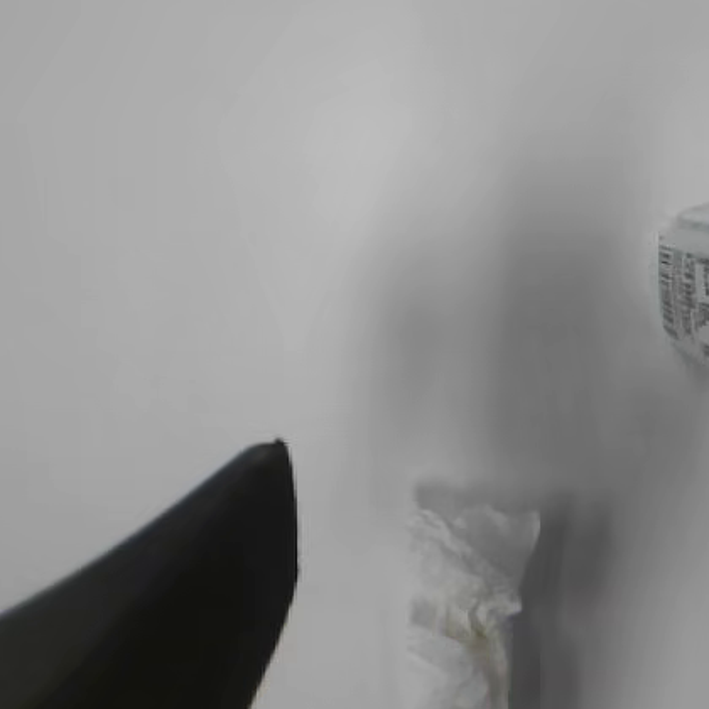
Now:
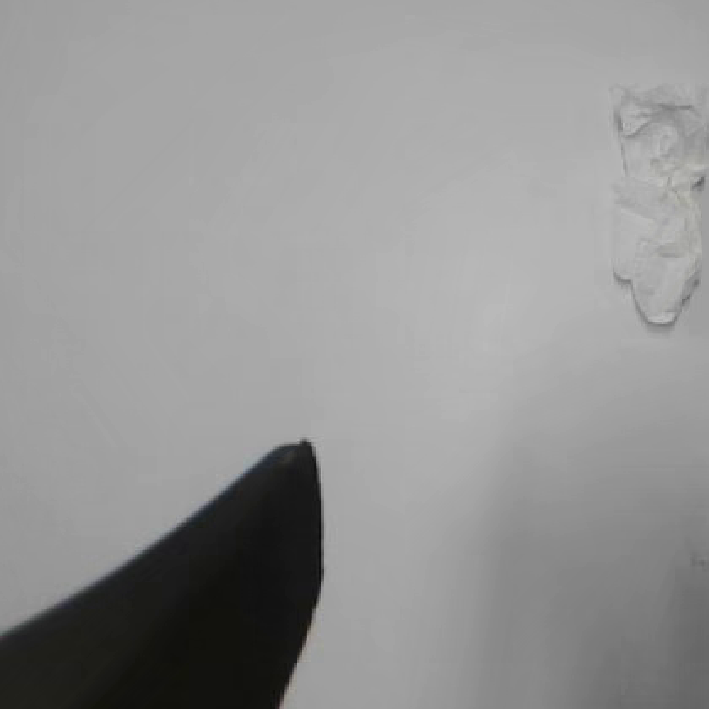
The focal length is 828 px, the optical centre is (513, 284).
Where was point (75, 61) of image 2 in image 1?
out of view
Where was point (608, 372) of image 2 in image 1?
out of view
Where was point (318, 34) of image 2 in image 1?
[37, 387]
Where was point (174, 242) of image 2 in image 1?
out of view
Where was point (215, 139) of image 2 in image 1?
out of view
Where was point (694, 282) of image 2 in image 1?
out of view
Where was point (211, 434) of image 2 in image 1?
out of view
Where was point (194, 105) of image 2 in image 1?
out of view
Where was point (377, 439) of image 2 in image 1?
out of view
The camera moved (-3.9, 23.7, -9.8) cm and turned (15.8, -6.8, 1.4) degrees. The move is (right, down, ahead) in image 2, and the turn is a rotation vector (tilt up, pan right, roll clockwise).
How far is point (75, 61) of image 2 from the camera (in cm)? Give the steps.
Match in image 1: out of view, so can't triangulate
Depth ≈ 39.1 cm
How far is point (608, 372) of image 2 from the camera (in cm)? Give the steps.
Match in image 1: out of view, so can't triangulate
Depth ≈ 35.3 cm
